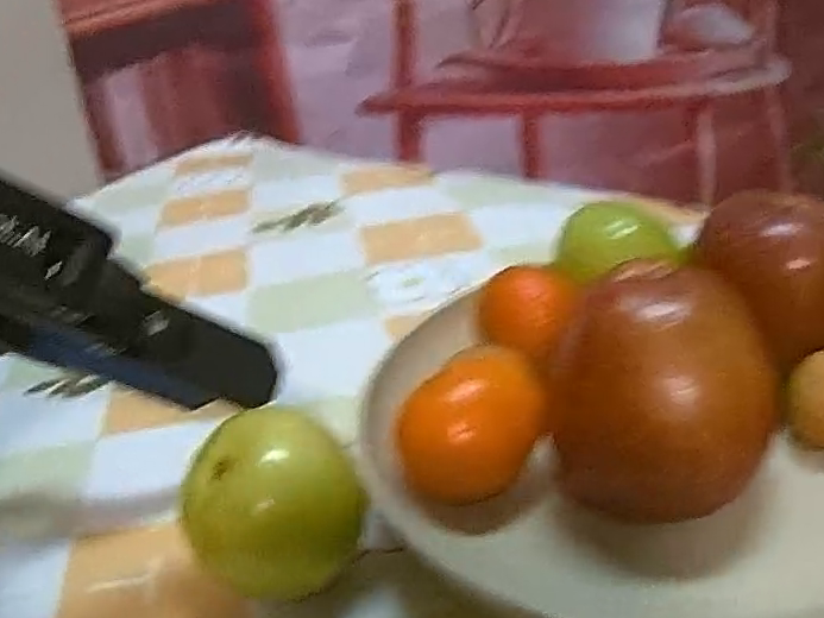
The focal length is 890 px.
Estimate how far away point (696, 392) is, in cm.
19.2
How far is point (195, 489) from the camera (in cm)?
20.8
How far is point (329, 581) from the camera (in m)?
0.211
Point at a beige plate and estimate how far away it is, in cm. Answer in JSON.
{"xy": [806, 562], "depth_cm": 20.2}
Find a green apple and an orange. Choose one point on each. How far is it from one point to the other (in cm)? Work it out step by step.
Green apple: pixel (271, 492), depth ≈ 19.9 cm
Orange: pixel (470, 428), depth ≈ 22.3 cm
Gap in the image plane ≈ 4.9 cm
Depth gap = 22.3 - 19.9 = 2.4 cm
Straight-line distance = sqrt(gap in the image plane^2 + depth gap^2) = sqrt(4.9^2 + 2.4^2) = 5.5 cm
